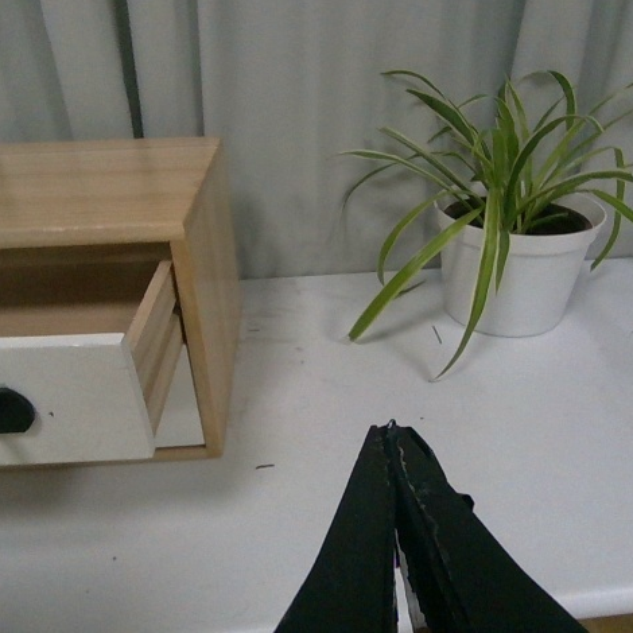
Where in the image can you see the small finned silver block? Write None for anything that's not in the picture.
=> None
Find the drawer and give the pixel. Write None for anything that's not in the picture.
=> [38, 399]
